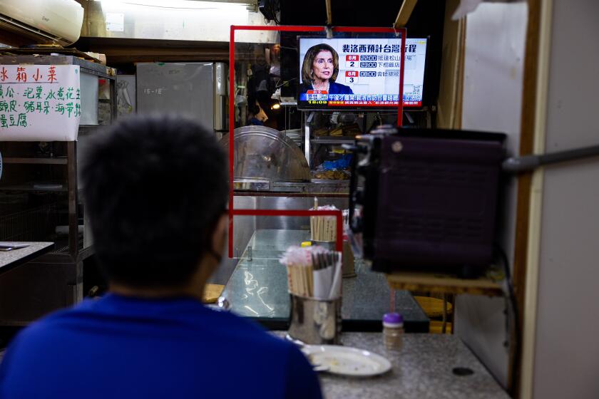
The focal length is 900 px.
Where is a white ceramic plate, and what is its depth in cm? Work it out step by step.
Position in the image: (346, 360)
Edge pixels: (301, 350), (390, 368)
Size in the image = √((390 − 301)² + (368 − 350)²) = 91 px
Actual size ≈ 19.9 cm
Depth = focal length × actual size / size in the image = 900 × 19.9 / 91 = 196.8 cm
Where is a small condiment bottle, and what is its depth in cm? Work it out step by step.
Position in the image: (393, 330)
Edge pixels: (393, 313), (393, 350)
Size in the image = 350 − 313 = 37 px
Actual size ≈ 8.6 cm
Depth = focal length × actual size / size in the image = 900 × 8.6 / 37 = 209.2 cm
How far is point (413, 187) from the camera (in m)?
1.876
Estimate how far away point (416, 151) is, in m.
1.869
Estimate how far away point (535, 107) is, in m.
1.812
